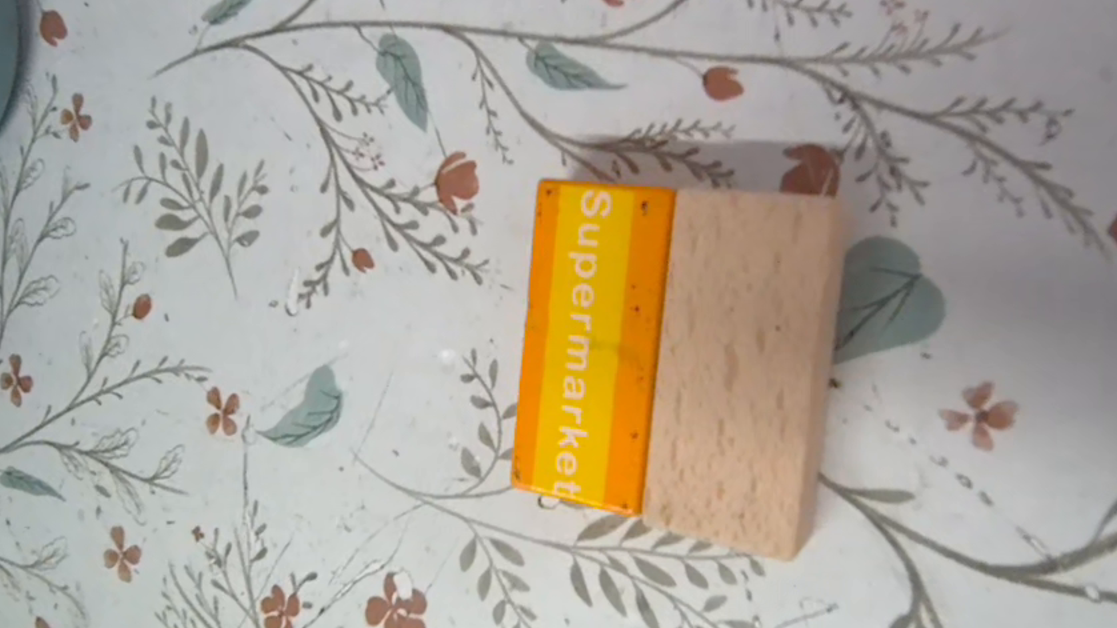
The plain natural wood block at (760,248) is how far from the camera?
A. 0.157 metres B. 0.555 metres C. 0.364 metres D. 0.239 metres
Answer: A.
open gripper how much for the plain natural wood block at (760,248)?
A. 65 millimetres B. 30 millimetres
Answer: B.
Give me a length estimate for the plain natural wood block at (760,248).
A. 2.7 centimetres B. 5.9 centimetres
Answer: B.
